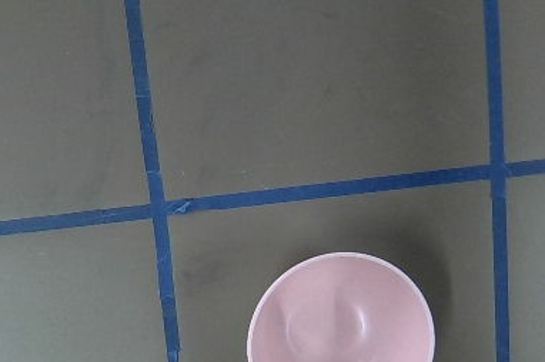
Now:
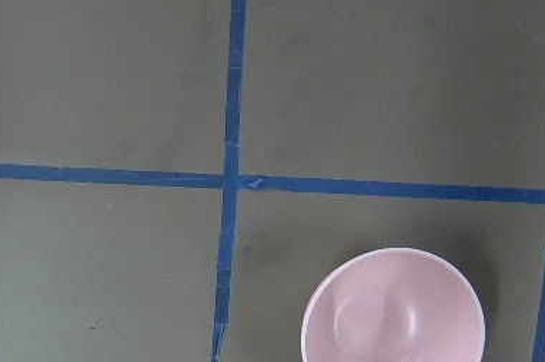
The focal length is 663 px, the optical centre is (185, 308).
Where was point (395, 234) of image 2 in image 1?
[333, 235]
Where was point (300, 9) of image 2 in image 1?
[197, 26]
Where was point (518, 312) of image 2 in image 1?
[473, 293]
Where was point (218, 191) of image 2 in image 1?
[148, 221]
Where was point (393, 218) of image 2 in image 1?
[328, 220]
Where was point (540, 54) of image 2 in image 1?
[450, 30]
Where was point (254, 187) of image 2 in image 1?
[183, 211]
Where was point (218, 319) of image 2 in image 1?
[171, 348]
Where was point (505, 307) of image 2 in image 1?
[459, 289]
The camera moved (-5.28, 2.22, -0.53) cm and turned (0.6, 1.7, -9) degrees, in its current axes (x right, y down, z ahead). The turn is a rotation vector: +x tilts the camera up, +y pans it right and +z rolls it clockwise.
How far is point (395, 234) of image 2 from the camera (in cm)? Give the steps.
In image 1: (333, 235)
Lens distortion: small
With the camera's turn undone = (333, 235) rotated by (-0.6, -1.7, 9) degrees = (321, 265)
Shift in x = 321 - 395 = -74 px
Pixels from centre = 321 - 185 = 136 px
Depth = (focal length × move right - pixels from centre × move ahead) / shift = (663 × (-5.28) - 136 × (-0.53)) / (-74) = (-3500.64 - (-72.08)) / (-74) = -3428.56 / (-74) = 46.3 cm
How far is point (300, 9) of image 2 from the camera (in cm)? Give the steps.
In image 1: (197, 26)
Lens distortion: small
With the camera's turn undone = (197, 26) rotated by (-0.6, -1.7, 9) degrees = (221, 38)
Shift in x = 221 - 300 = -79 px
Pixels from centre = 221 - 185 = 36 px
Depth = (focal length × move right - pixels from centre × move ahead) / shift = (663 × (-5.28) - 36 × (-0.53)) / (-79) = (-3500.64 - (-19.08)) / (-79) = -3481.56 / (-79) = 44.1 cm
